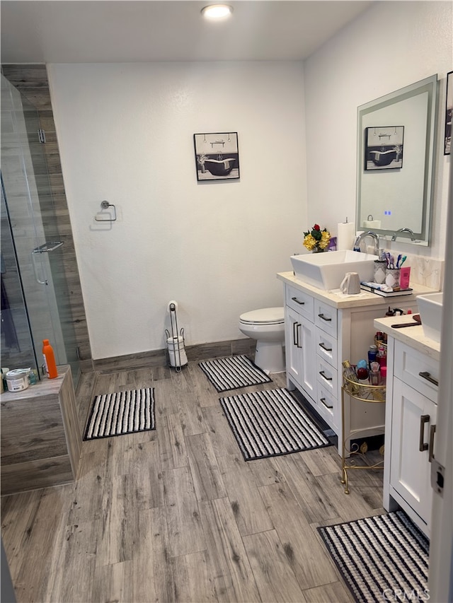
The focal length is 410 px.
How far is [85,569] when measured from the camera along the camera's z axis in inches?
64.4

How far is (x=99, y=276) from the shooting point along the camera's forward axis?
11.3ft

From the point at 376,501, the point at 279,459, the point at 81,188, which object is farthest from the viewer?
the point at 81,188

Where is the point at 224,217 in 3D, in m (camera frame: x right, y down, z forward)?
(-0.02, -0.72, 3.55)

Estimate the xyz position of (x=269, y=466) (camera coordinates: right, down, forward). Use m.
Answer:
(0.23, 0.88, 2.20)

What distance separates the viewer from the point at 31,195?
2.70m

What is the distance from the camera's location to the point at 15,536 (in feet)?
5.99

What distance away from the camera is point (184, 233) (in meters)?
3.51

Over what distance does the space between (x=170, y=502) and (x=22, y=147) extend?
228 cm

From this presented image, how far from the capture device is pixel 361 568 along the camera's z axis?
5.09ft

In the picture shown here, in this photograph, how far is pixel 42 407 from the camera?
6.77 ft

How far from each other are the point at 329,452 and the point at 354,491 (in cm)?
33

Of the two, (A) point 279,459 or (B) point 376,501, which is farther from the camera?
(A) point 279,459

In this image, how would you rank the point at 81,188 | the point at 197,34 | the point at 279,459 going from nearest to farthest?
the point at 279,459 < the point at 197,34 < the point at 81,188

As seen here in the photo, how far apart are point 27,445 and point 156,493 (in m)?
0.69

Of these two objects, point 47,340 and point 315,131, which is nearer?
point 47,340

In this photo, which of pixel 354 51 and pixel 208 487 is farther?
pixel 354 51

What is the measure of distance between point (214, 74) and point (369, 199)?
1.67m

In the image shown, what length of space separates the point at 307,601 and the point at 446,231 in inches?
54.8

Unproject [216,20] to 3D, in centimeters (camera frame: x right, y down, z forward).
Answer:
(-6, -169, 248)

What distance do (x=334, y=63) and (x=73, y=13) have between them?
1.72 metres

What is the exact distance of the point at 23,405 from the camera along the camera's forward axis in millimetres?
2041

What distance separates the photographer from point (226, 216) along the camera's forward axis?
3.55 meters
